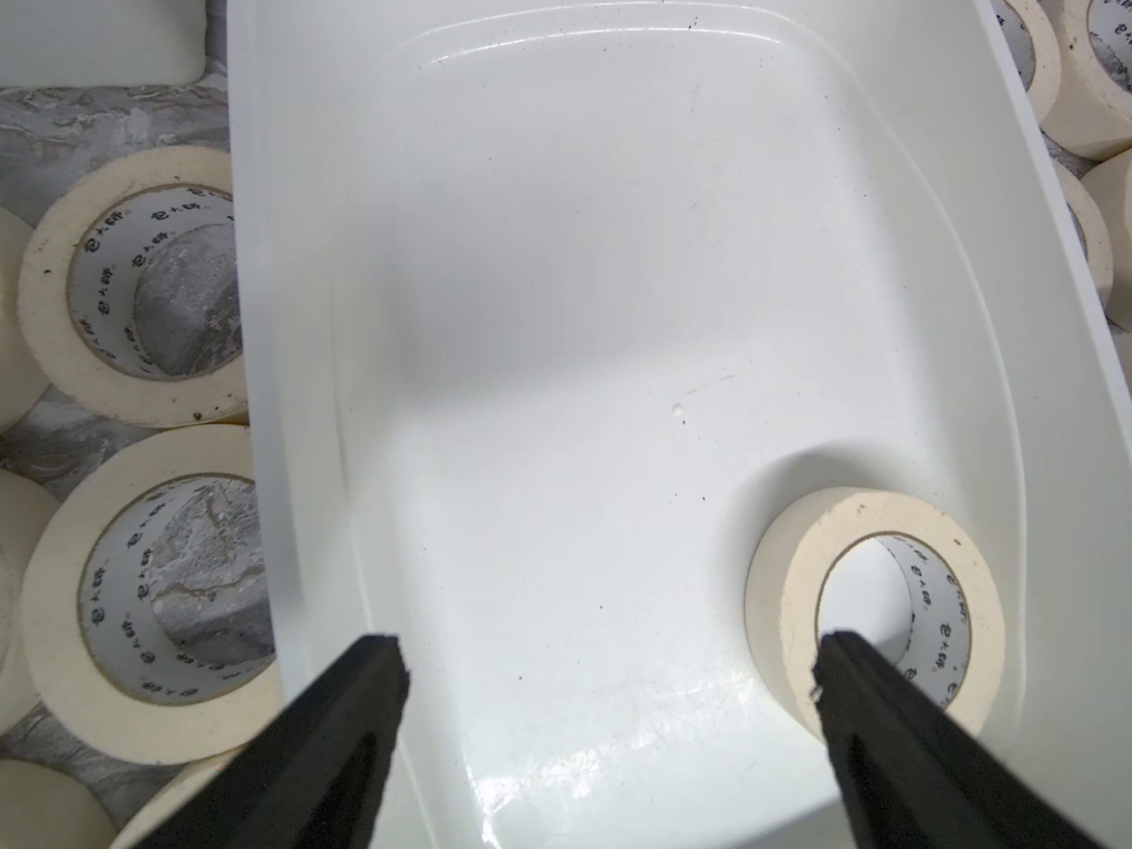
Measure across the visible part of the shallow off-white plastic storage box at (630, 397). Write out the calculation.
Real span ≈ 33.8 cm
Edge pixels: (250, 397), (1127, 397)
Apparent span = 1127 − 250 = 877 px
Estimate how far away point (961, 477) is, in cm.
29.1
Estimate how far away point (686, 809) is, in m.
0.25
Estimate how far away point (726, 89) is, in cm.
31.4
